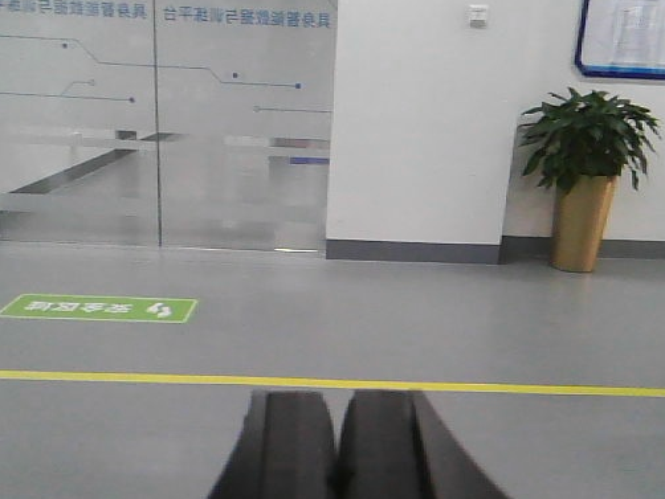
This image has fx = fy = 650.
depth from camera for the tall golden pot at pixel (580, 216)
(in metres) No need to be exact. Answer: About 3.4 metres
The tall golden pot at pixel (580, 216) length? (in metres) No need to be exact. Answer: About 0.5 metres
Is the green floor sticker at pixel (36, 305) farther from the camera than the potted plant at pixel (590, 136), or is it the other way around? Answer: The potted plant
